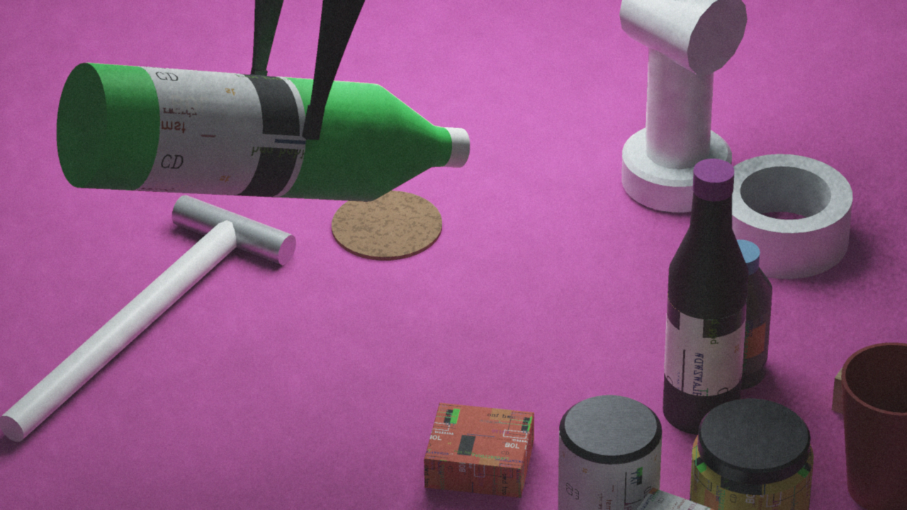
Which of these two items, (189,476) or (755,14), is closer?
(189,476)

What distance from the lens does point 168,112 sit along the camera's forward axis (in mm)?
1908

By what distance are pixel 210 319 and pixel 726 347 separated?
0.441 metres

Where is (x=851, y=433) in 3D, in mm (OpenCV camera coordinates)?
(293, 132, 2018)

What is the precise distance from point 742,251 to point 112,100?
0.521m

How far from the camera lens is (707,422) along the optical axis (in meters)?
1.978

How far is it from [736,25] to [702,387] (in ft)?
1.127

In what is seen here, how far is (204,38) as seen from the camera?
2.580m

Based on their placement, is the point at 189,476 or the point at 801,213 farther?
the point at 801,213

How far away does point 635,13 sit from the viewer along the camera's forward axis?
89.44 inches

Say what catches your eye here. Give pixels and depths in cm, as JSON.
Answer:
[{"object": "bottle", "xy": [705, 304], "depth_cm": 204.5}]

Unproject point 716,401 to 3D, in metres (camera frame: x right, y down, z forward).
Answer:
(0.202, 0.113, 2.105)

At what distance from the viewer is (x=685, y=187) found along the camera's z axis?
2330 millimetres

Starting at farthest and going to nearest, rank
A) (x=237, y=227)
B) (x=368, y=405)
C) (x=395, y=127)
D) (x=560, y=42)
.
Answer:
(x=560, y=42), (x=237, y=227), (x=368, y=405), (x=395, y=127)

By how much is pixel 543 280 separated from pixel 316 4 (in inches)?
18.86

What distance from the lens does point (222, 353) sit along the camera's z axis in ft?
7.253

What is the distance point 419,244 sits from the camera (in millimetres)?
2315

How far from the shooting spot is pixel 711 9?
2236 millimetres
